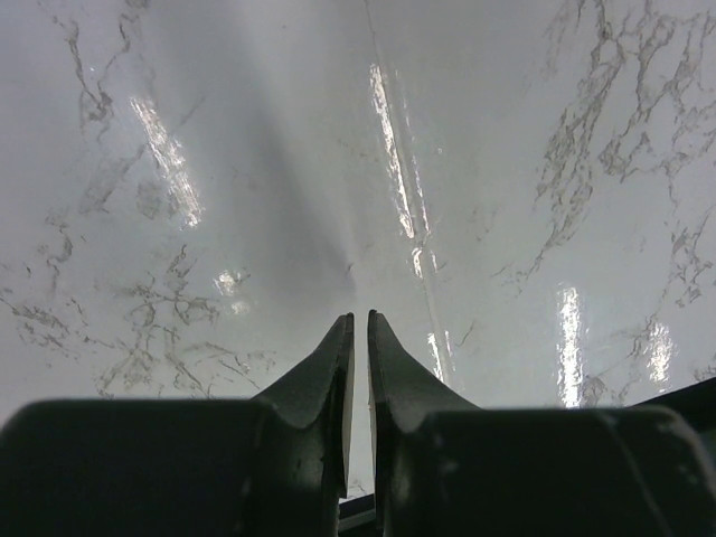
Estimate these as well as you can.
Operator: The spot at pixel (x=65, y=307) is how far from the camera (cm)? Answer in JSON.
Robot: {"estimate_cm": 14.7}
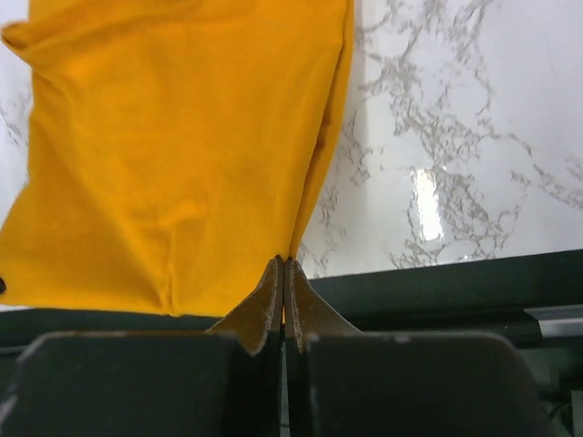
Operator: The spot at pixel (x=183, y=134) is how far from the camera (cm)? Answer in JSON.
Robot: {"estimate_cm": 23.0}
